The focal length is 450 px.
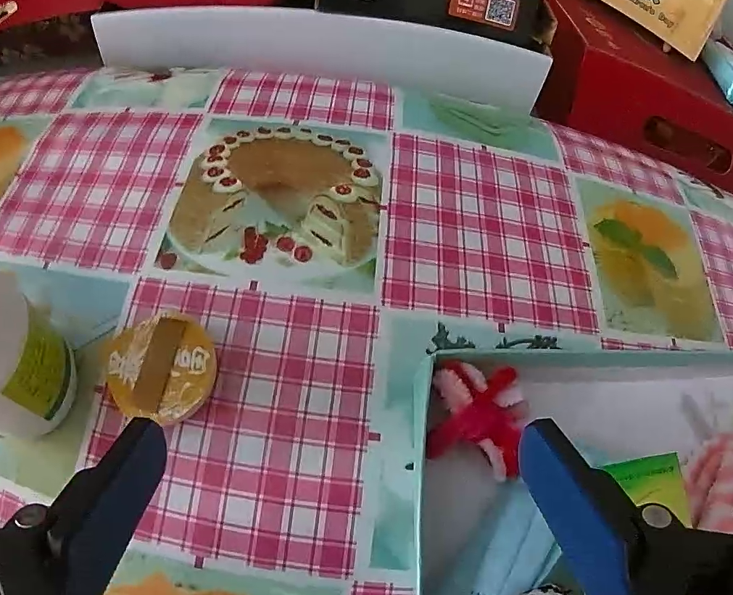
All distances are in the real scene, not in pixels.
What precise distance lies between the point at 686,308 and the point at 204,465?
11.54 inches

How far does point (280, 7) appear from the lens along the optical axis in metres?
0.29

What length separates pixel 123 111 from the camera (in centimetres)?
25.5

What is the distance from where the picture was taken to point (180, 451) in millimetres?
166

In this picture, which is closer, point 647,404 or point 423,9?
point 647,404

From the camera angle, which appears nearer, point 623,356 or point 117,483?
point 117,483

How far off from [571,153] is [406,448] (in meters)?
0.24

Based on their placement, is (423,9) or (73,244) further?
(423,9)

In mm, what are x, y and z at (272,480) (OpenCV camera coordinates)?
(-37, 74, 166)

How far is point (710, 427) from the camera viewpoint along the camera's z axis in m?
0.20

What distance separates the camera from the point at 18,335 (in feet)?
0.40

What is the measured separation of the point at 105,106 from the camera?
255 mm

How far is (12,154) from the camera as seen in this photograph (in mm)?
228

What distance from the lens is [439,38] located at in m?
0.30

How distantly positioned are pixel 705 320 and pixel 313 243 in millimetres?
260

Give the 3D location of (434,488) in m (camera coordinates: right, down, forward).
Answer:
(0.028, 0.078, 0.168)

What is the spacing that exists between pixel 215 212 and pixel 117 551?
18.5 centimetres
